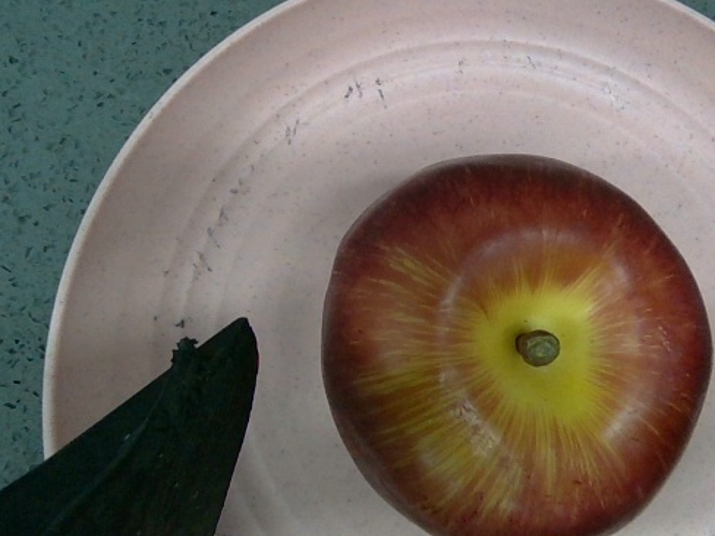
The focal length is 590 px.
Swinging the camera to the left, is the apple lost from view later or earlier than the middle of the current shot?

earlier

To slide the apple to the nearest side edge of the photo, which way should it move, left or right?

right

